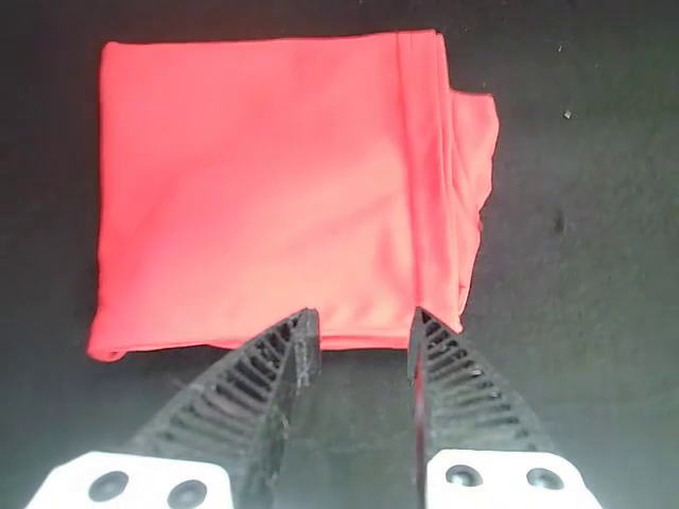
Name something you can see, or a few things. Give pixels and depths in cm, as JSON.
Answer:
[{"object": "red shirt", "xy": [264, 179], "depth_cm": 21.6}]

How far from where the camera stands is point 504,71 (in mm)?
254

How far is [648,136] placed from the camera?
0.840ft

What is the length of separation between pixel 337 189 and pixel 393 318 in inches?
2.47

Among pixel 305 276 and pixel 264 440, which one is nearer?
pixel 264 440

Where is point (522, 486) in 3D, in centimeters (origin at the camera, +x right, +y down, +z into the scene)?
(2.9, 3.6, 7.4)

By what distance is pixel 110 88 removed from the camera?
0.222m

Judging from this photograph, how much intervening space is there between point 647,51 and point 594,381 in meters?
0.178

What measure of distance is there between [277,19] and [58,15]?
109mm

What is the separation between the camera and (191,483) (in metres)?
0.074

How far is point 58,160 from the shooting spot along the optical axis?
236 millimetres

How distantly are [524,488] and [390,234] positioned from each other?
0.152 m

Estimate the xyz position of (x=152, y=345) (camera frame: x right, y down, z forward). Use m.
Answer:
(-0.075, 0.041, 0.201)

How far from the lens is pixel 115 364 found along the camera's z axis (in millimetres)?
232

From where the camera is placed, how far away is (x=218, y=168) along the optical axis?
0.217 meters

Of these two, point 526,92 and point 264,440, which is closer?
point 264,440

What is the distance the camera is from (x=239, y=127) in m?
0.221
